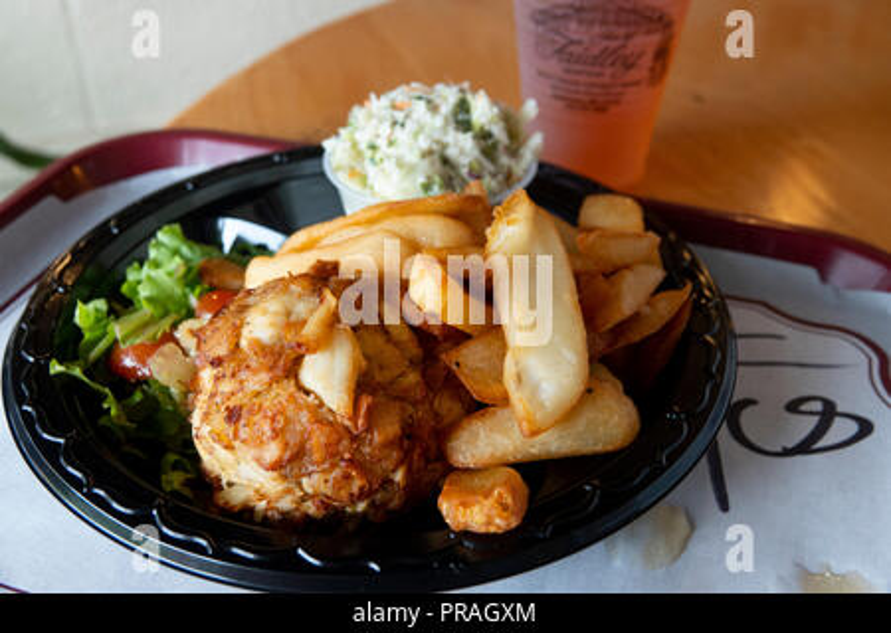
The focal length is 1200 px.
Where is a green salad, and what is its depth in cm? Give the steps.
Location: (135, 345)
Endpoints: (131, 453), (165, 226)
Apparent size = √((165 - 131)² + (453 - 226)²) = 230 px
Actual size ≈ 8.1 cm
Distance from the camera = focal length × actual size / apparent size = 1200 × 8.1 / 230 = 42.3 cm
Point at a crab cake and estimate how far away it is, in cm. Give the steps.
Location: (311, 408)
Endpoints: (197, 331), (432, 487)
Apparent size = √((432 - 197)² + (487 - 331)²) = 282 px
Actual size ≈ 8.3 cm
Distance from the camera = focal length × actual size / apparent size = 1200 × 8.3 / 282 = 35.3 cm
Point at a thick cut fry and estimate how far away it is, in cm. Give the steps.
Location: (541, 327)
Endpoints: (521, 190), (551, 426)
Apparent size = √((551 - 521)² + (426 - 190)²) = 238 px
Actual size ≈ 6.8 cm
Distance from the camera = focal length × actual size / apparent size = 1200 × 6.8 / 238 = 34.3 cm
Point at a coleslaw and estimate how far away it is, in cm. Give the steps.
Location: (432, 143)
Endpoints: (325, 149), (541, 137)
Apparent size = √((541 - 325)² + (149 - 137)²) = 216 px
Actual size ≈ 8.1 cm
Distance from the camera = focal length × actual size / apparent size = 1200 × 8.1 / 216 = 45.0 cm
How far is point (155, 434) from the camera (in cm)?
40.3
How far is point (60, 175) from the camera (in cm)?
50.8
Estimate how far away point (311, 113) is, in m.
0.582
